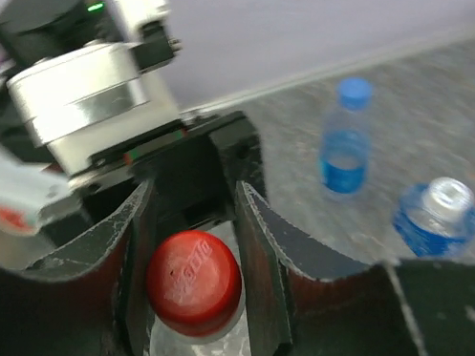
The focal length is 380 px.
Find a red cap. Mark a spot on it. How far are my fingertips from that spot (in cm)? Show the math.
Where the fingertips would meet: at (197, 191), depth ≈ 14.9 cm
Red cap: at (192, 282), depth ≈ 11.2 cm
Forward = object depth - fingertip depth = 11.2 - 14.9 = -3.7 cm
Right of the fingertips ≈ -0.1 cm
Down from the fingertips ≈ 2.3 cm
Total distance = √(forward² + right² + down²) = √((-3.7)² + (-0.1)² + 2.3²) = 4.4 cm
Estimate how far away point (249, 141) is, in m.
0.17
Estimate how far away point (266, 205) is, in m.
0.12
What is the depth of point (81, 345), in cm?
6.0
